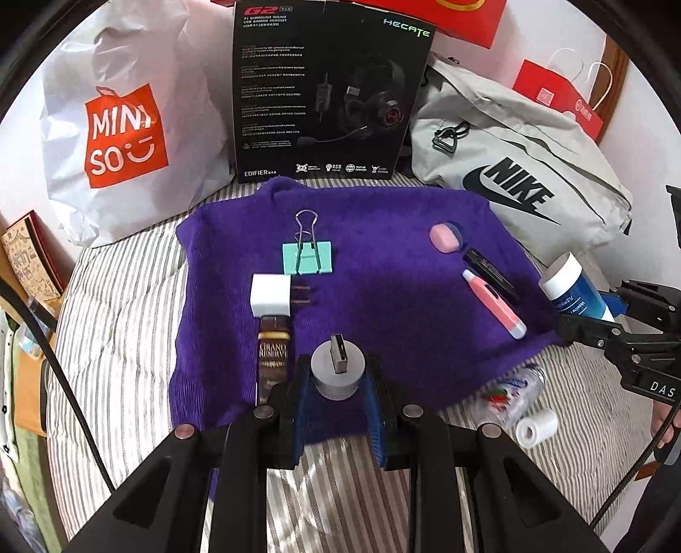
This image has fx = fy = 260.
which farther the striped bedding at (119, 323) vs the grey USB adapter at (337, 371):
the striped bedding
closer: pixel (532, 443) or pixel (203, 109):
pixel (532, 443)
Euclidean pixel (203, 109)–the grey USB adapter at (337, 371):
25.7 cm
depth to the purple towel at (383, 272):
23.7 cm
